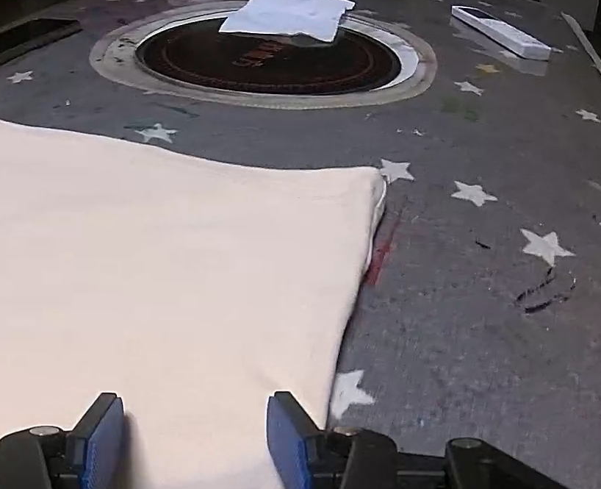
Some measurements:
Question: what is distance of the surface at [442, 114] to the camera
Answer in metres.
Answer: Around 0.370 metres.

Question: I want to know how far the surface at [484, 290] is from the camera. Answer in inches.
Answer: It's about 8.9 inches away.

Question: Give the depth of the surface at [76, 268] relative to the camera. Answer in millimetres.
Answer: 206 millimetres, roughly.

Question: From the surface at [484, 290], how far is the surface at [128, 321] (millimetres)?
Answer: Around 147 millimetres.

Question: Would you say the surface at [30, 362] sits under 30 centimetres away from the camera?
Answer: yes

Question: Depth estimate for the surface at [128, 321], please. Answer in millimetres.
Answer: Estimated at 186 millimetres.

